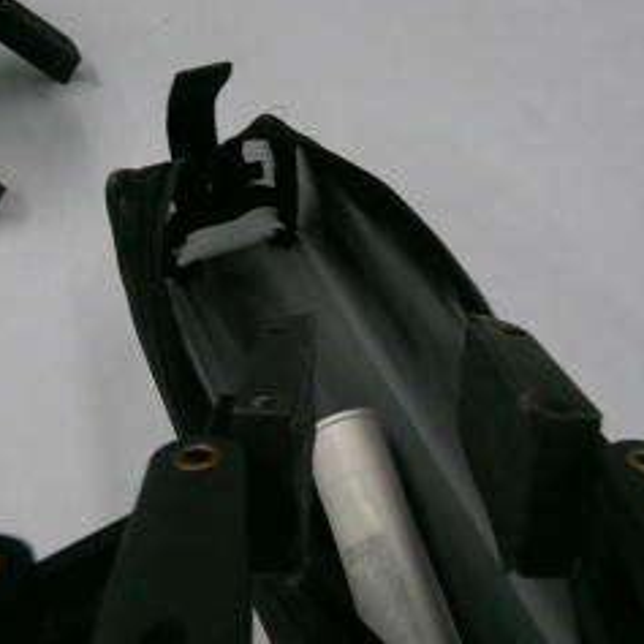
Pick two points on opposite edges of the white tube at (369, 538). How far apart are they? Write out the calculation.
Physical span ≈ 2.3 cm
Edges: (340, 549), (414, 522)
Apparent span = √((414 − 340)² + (549 − 522)²) = 79 px
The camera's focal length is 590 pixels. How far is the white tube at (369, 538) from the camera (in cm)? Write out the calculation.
Distance = focal length × physical span / apparent span = 590 × 2.3 / 79 = 17.2 cm
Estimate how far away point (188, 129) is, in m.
0.192
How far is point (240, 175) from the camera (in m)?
0.214
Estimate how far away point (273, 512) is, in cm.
7.6
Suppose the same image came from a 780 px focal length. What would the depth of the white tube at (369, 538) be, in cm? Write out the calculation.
Distance = focal length × physical span / apparent span = 780 × 2.3 / 79 = 22.7 cm
